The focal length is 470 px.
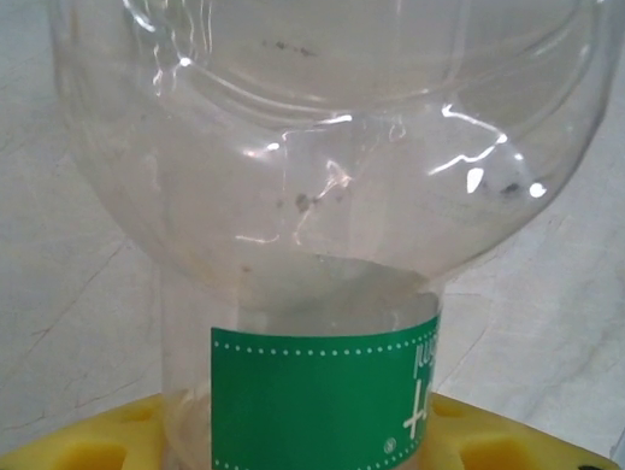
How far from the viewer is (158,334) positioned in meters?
0.231

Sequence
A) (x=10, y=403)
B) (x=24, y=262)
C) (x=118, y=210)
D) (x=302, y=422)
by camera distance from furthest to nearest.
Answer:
(x=118, y=210) → (x=24, y=262) → (x=10, y=403) → (x=302, y=422)

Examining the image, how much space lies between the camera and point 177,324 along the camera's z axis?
0.773 ft

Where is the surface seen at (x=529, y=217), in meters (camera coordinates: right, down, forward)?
(0.142, -0.011, 0.318)

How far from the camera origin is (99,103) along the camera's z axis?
0.273 metres

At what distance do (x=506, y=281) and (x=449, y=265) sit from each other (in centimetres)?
3.6

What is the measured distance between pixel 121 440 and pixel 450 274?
24.4 cm

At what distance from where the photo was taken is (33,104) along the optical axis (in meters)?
0.265

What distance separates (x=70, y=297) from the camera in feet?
0.748

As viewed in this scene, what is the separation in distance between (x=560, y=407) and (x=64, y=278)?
0.274 m

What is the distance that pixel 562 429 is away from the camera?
0.261 metres

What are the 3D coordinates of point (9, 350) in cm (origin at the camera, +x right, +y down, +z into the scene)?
(-14.3, 5.4, 21.2)

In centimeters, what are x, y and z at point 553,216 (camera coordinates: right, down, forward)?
(15.8, -1.2, 31.9)

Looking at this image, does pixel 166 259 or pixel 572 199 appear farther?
pixel 572 199

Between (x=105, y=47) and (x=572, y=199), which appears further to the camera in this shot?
(x=572, y=199)

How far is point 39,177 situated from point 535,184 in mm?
310

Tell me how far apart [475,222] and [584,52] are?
0.206 m

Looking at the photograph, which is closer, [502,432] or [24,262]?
[502,432]

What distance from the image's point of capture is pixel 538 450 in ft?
0.220

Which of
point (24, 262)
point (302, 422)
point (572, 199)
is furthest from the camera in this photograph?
point (572, 199)

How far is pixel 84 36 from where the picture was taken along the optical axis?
0.288 m

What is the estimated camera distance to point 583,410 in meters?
0.268

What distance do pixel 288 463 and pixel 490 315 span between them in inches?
9.66
